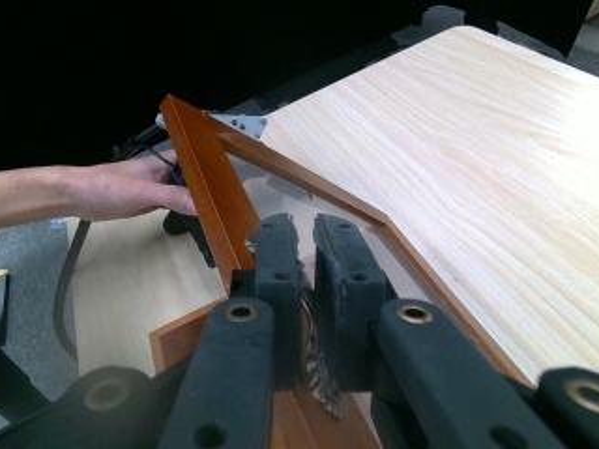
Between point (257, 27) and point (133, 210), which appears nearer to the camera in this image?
point (133, 210)

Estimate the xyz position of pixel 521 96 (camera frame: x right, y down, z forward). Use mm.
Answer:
(246, -143, 472)

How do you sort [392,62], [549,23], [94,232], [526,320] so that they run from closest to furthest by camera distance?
[526,320] < [94,232] < [392,62] < [549,23]

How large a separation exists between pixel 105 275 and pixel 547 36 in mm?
1228

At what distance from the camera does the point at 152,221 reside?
1.505 ft

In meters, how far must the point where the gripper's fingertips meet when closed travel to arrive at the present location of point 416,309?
0.044

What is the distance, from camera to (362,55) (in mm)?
909

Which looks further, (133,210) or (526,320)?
(133,210)

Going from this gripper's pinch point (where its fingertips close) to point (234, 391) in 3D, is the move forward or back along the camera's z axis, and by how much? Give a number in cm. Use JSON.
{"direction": "back", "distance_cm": 5.9}

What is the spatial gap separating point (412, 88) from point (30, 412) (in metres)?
0.652

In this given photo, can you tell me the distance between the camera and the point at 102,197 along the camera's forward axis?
33.6 centimetres

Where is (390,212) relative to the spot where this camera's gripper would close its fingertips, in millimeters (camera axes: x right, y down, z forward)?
(87, -18, 290)

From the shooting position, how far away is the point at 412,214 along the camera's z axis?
15.54 inches

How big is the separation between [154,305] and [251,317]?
1.128 ft

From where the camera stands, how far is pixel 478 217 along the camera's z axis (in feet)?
1.236

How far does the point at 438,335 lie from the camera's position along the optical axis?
67 millimetres

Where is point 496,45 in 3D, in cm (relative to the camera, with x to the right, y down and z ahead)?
(25.4, -23.1, 54.5)

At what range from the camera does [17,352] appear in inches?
47.21

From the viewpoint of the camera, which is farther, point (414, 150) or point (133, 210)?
point (414, 150)

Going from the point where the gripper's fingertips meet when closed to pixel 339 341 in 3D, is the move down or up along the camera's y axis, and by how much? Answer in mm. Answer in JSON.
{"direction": "down", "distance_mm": 17}

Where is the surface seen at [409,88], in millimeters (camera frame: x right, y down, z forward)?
(136, -171, 523)

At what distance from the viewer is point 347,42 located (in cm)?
89.5

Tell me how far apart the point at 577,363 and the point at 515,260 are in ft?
0.282

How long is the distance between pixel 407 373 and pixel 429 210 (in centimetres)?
34.8

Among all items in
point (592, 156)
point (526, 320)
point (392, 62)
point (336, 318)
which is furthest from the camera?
point (392, 62)

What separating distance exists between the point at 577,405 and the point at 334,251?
1.94 inches

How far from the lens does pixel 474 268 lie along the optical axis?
34.5 cm
